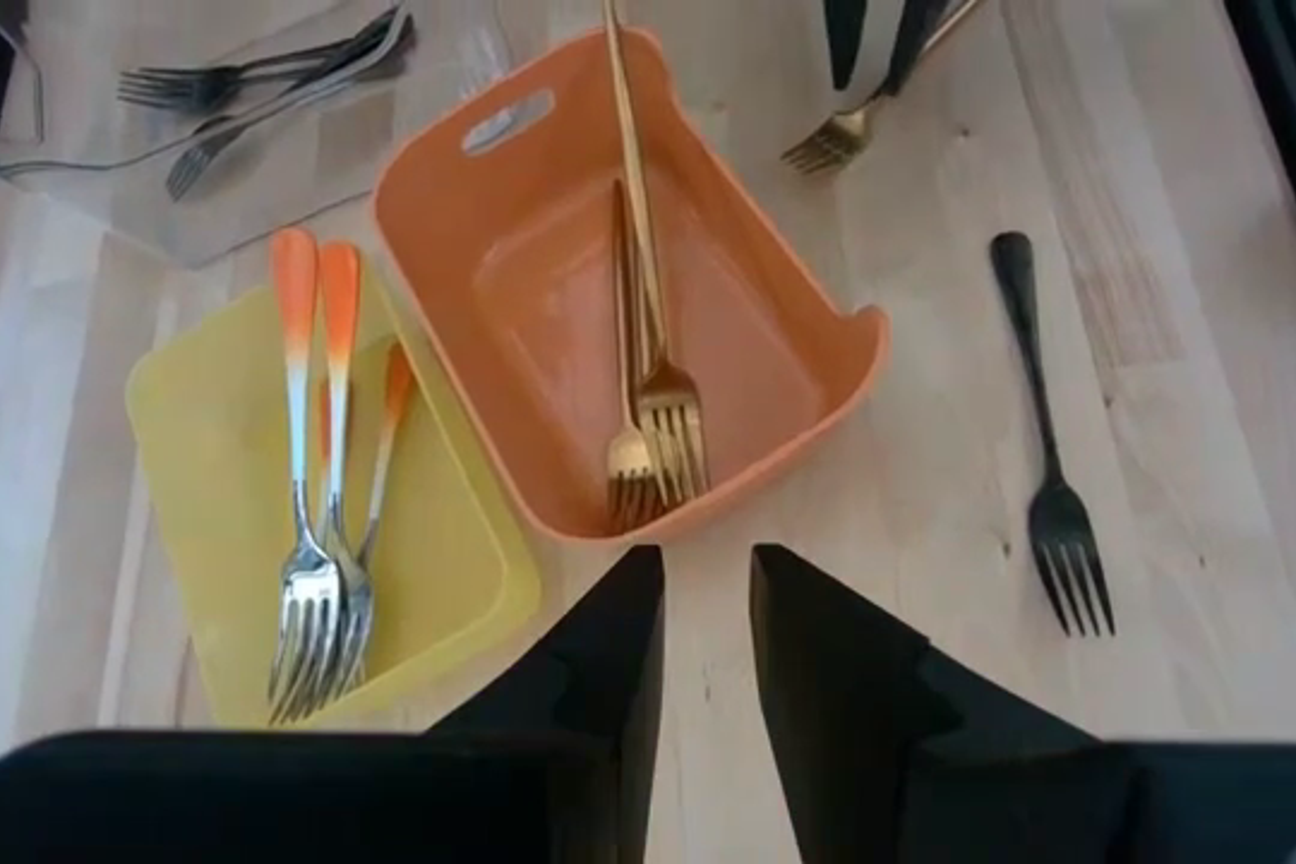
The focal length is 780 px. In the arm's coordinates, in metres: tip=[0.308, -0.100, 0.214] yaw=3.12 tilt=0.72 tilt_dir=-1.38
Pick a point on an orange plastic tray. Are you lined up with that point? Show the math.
Orange plastic tray: pixel (493, 214)
Going straight down, the gripper lands at: (757, 671)
Offset right in the picture ≈ -0.116 m
Offset up in the picture ≈ 0.216 m
Picture right, in the arm's axes = (cos(yaw), sin(yaw)) = (cos(3.12), sin(3.12)) = (-1.000, 0.022)
Picture up, in the arm's axes = (-sin(yaw), cos(yaw)) = (-0.022, -1.000)
Move = offset right · picture right + offset up · picture up = -0.116 · (-1.000, 0.022) + 0.216 · (-0.022, -1.000) = (0.111, -0.219) m
Target = tip + move = (0.308, -0.100) + (0.111, -0.219) = (0.419, -0.319) m
Length of the move = √(0.111² + (-0.219)²) = 0.246 m
Lined up (within 0.02 m)? 0.246 ≥ 0.02, so no
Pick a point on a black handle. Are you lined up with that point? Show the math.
Black handle: pixel (1011, 243)
Going straight down, the gripper lands at: (757, 671)
Offset right in the picture ≈ 0.124 m
Offset up in the picture ≈ 0.181 m
Picture right, in the arm's axes = (cos(yaw), sin(yaw)) = (cos(3.12), sin(3.12)) = (-1.000, 0.022)
Picture up, in the arm's axes = (-sin(yaw), cos(yaw)) = (-0.022, -1.000)
Move = offset right · picture right + offset up · picture up = 0.124 · (-1.000, 0.022) + 0.181 · (-0.022, -1.000) = (-0.128, -0.178) m
Target = tip + move = (0.308, -0.100) + (-0.128, -0.178) = (0.180, -0.278) m
Length of the move = √((-0.128)² + (-0.178)²) = 0.219 m
Lined up (within 0.02 m)? 0.219 ≥ 0.02, so no
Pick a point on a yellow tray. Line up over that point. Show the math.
Yellow tray: pixel (457, 572)
Going straight down, the gripper lands at: (757, 671)
Offset right in the picture ≈ -0.133 m
Offset up in the picture ≈ 0.045 m
Picture right, in the arm's axes = (cos(yaw), sin(yaw)) = (cos(3.12), sin(3.12)) = (-1.000, 0.022)
Picture up, in the arm's axes = (-sin(yaw), cos(yaw)) = (-0.022, -1.000)
Move = offset right · picture right + offset up · picture up = -0.133 · (-1.000, 0.022) + 0.045 · (-0.022, -1.000) = (0.132, -0.048) m
Target = tip + move = (0.308, -0.100) + (0.132, -0.048) = (0.440, -0.148) m
Length of the move = √(0.132² + (-0.048)²) = 0.140 m
Lined up before moving (within 0.02 m)? 0.140 ≥ 0.02, so no
